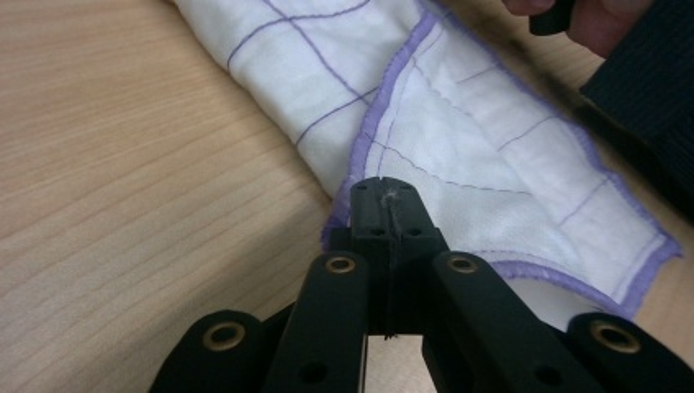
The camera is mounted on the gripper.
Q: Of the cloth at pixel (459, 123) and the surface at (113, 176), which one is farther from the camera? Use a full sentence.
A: Out of the surface at (113, 176) and the cloth at pixel (459, 123), the one further from the camera is the cloth at pixel (459, 123).
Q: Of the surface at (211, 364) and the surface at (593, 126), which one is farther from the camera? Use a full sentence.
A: Out of the surface at (593, 126) and the surface at (211, 364), the one further from the camera is the surface at (593, 126).
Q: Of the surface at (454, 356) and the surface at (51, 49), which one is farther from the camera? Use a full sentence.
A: Out of the surface at (51, 49) and the surface at (454, 356), the one further from the camera is the surface at (51, 49).
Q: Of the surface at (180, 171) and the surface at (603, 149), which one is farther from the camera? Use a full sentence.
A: Out of the surface at (603, 149) and the surface at (180, 171), the one further from the camera is the surface at (603, 149).
